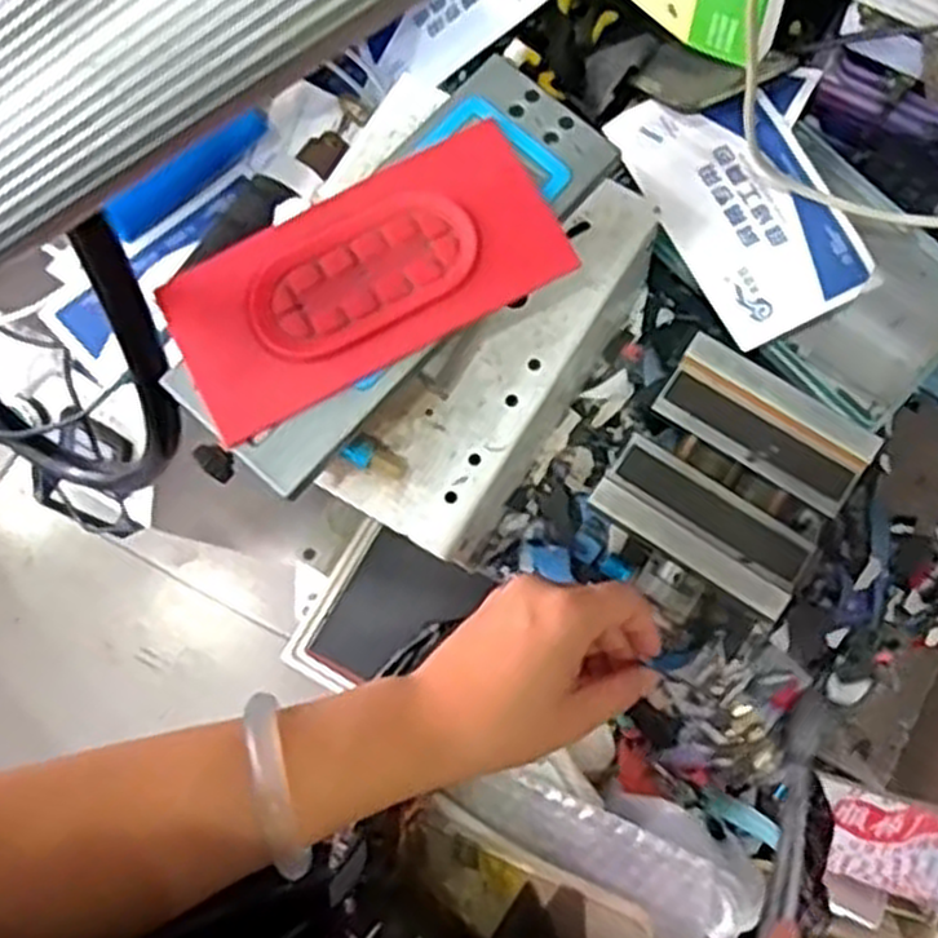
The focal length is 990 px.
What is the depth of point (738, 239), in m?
0.47
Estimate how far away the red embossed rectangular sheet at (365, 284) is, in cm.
41.4
